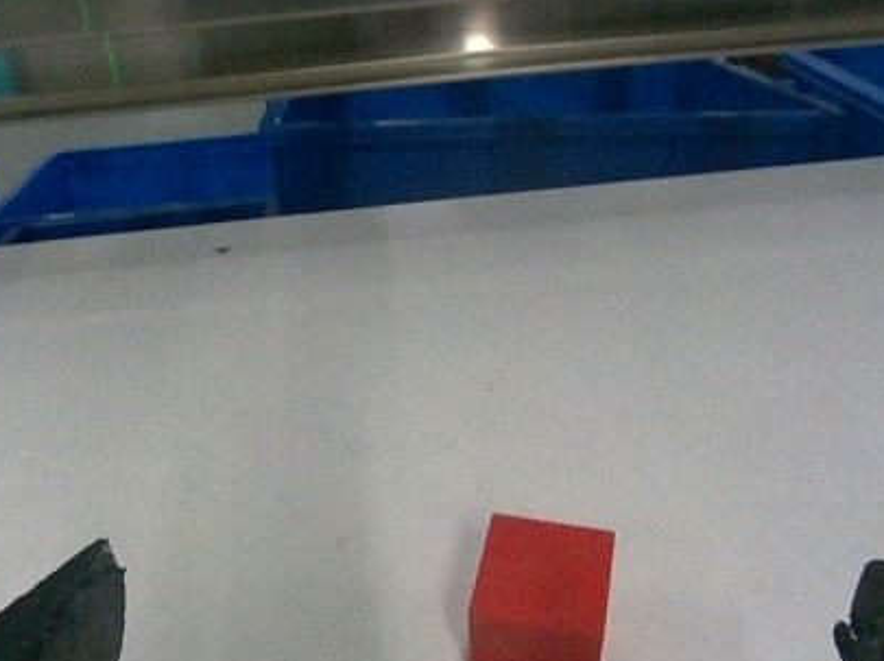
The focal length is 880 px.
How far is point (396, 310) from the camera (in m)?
0.396
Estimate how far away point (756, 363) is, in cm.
35.2
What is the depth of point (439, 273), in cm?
41.6
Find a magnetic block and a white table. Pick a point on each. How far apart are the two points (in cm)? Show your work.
Magnetic block: at (542, 603), depth ≈ 22.9 cm
White table: at (234, 450), depth ≈ 33.3 cm
Gap across the image ≈ 10.5 cm
Depth gap = 33.3 − 22.9 = 10.4 cm
Total distance = √(gap across the image² + depth gap²) = √(10.5² + 10.4²) = 14.8 cm
